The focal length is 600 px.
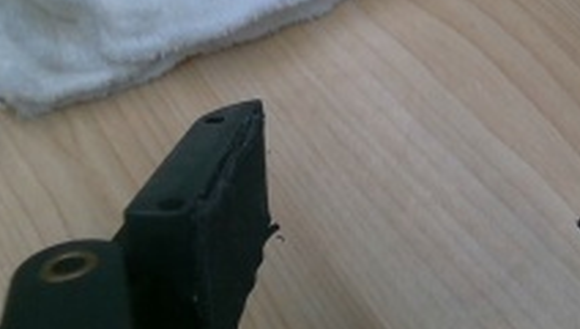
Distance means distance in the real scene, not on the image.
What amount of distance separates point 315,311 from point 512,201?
0.063 m

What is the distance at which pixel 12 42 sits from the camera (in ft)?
0.514

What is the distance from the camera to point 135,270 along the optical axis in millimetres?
73

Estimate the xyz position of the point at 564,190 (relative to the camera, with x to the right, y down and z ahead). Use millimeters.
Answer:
(80, 8, 166)

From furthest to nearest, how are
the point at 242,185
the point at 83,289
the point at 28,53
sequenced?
the point at 28,53
the point at 242,185
the point at 83,289

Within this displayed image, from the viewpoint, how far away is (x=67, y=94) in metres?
0.160

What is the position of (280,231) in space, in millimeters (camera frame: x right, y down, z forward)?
(-2, 17, 156)

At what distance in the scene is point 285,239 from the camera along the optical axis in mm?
156

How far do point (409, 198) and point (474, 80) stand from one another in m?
0.046

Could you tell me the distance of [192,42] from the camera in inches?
6.43

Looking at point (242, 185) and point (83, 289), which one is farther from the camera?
point (242, 185)

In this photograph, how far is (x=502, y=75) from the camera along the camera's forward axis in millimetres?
179

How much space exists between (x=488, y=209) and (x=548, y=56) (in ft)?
0.197

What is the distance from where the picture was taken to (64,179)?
0.515ft

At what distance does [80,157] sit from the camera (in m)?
0.159

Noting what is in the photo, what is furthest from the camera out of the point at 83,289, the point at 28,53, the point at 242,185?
the point at 28,53

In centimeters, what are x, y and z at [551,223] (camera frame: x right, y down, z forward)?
(7.4, 1.7, 16.2)

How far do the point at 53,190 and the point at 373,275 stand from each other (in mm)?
81

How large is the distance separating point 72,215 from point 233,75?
5.5 cm

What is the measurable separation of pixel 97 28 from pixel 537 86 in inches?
5.09

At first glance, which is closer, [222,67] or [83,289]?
[83,289]

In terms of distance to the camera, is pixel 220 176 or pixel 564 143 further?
pixel 564 143

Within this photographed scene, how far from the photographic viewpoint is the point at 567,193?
0.166 metres
